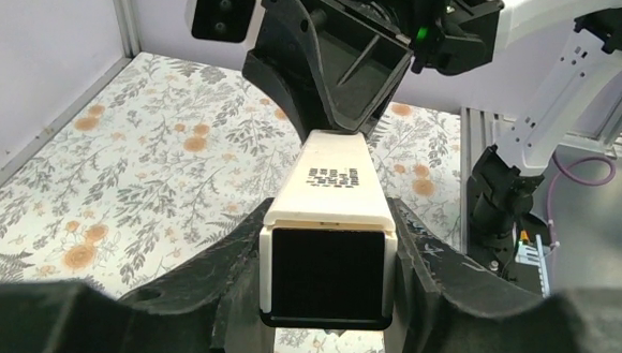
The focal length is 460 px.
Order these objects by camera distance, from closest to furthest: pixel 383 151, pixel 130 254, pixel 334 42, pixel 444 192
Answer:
pixel 334 42
pixel 130 254
pixel 444 192
pixel 383 151

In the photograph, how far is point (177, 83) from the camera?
0.954 metres

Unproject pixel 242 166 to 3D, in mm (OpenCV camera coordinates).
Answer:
(-114, -18, 796)

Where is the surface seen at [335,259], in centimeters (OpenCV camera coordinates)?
(0.5, 1.7, 9.8)

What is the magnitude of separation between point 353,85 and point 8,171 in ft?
2.347

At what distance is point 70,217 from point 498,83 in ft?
2.606

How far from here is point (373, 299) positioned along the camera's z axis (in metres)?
0.098

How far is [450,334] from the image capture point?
0.062 meters

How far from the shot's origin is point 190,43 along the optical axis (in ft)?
3.320

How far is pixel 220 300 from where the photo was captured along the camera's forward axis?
0.070 meters

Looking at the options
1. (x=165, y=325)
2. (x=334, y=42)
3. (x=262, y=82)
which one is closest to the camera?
(x=165, y=325)

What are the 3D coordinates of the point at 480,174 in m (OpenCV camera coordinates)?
(0.245, -0.003, 0.649)

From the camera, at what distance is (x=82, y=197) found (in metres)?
0.730

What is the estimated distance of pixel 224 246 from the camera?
102 millimetres

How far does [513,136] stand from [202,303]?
1.989ft

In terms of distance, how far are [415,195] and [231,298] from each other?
28.48 inches

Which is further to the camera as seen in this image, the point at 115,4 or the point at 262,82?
the point at 115,4

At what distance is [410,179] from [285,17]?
0.561m

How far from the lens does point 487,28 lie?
0.374 m

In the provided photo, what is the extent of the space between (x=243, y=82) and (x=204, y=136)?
0.185 metres

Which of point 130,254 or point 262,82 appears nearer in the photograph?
point 262,82

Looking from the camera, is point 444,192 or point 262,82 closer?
point 262,82

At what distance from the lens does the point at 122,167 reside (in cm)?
77.7
